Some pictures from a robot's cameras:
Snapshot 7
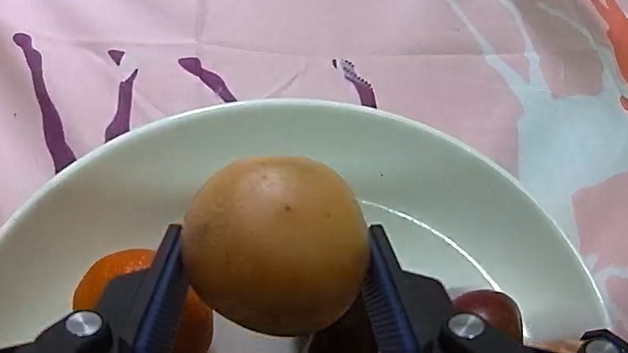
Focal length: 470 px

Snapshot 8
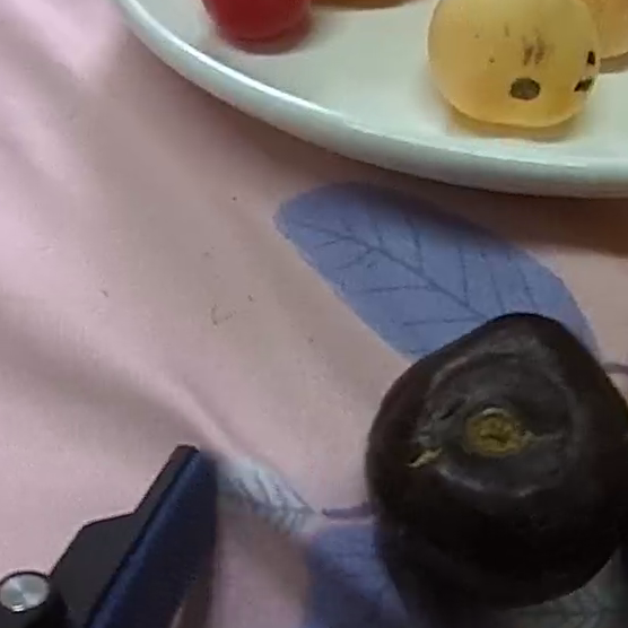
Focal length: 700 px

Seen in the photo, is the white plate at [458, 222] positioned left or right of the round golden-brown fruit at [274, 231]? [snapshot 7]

Right.

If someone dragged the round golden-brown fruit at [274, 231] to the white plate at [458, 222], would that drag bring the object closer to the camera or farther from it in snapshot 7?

Farther.

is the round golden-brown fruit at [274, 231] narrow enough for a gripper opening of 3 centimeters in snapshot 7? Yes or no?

No.

